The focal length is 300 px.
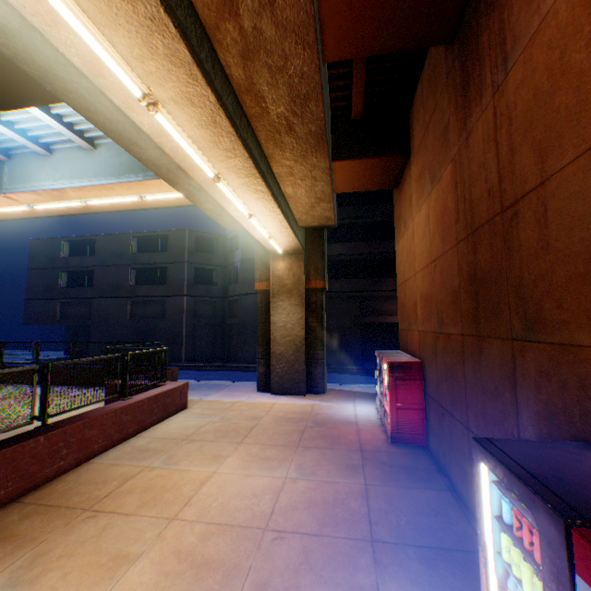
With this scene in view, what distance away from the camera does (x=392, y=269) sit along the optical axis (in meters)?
23.9

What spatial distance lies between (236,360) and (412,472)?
21.4 m

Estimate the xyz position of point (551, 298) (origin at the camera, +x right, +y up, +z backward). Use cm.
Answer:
(236, -3, -272)

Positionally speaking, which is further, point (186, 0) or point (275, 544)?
point (275, 544)

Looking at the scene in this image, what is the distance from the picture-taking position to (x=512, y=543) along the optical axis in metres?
2.20

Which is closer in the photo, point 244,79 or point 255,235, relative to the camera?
point 244,79

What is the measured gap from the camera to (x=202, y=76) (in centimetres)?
382

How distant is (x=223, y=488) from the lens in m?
5.41

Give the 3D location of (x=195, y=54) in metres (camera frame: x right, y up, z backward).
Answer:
(-1.22, 2.93, -3.59)

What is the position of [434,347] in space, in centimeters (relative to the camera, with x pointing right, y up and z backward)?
(300, -112, -637)

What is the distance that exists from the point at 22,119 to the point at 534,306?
13.5 m

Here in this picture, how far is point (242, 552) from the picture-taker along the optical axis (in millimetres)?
3895

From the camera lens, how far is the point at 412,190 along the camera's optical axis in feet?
26.4

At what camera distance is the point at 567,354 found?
255cm

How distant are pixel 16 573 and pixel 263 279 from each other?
10.9 m

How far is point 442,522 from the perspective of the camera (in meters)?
4.46

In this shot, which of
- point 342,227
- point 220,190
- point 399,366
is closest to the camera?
point 220,190

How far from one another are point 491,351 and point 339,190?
7951 millimetres

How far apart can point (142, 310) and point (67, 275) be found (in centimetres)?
940

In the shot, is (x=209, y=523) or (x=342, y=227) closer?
(x=209, y=523)

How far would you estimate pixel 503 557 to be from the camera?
2.28 metres

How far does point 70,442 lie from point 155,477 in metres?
2.03

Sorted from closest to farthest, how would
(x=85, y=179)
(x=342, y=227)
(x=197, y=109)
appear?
(x=197, y=109) < (x=85, y=179) < (x=342, y=227)
